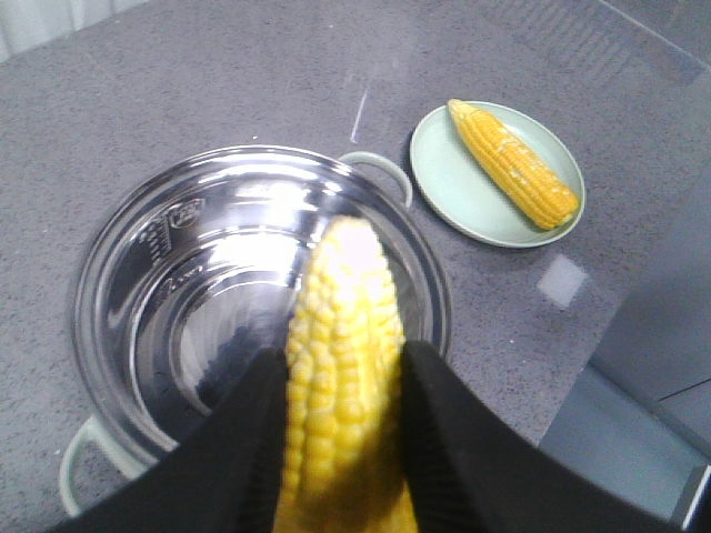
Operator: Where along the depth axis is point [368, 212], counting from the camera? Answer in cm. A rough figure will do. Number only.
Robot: 39
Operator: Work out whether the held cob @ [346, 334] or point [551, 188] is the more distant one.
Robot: point [551, 188]
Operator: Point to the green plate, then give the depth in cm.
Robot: [450, 183], 57 cm
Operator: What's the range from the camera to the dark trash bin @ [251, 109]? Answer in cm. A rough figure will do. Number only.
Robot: not in the image
